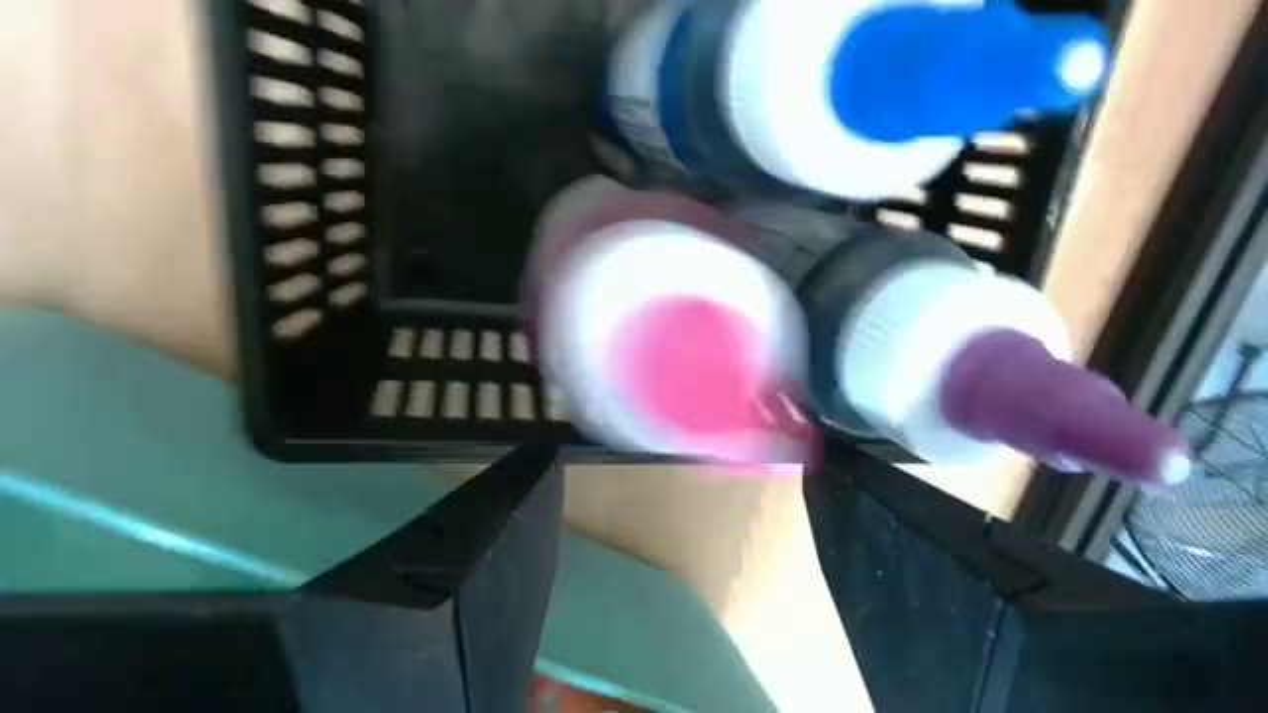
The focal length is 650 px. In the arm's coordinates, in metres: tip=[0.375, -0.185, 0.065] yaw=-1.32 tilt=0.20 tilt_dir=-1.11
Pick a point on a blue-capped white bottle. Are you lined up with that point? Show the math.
Blue-capped white bottle: at (821, 96)
Going straight down, the gripper lands at: (616, 337)
Error right in the picture ≈ 0.006 m
Error up in the picture ≈ 0.056 m
Picture right, in the arm's axes = (cos(yaw), sin(yaw)) = (cos(-1.32), sin(-1.32)) = (0.248, -0.969)
Picture up, in the arm's axes = (-sin(yaw), cos(yaw)) = (0.969, 0.248)
Move = error right × picture right + error up × picture up = 0.006 × (0.248, -0.969) + 0.056 × (0.969, 0.248) = (0.056, 0.008) m
Target = tip + move = (0.375, -0.185) + (0.056, 0.008) = (0.431, -0.177) m
Distance to move = √(0.056² + 0.008²) = 0.057 m
Lined up (within 0.02 m)? 0.057 ≥ 0.02, so no
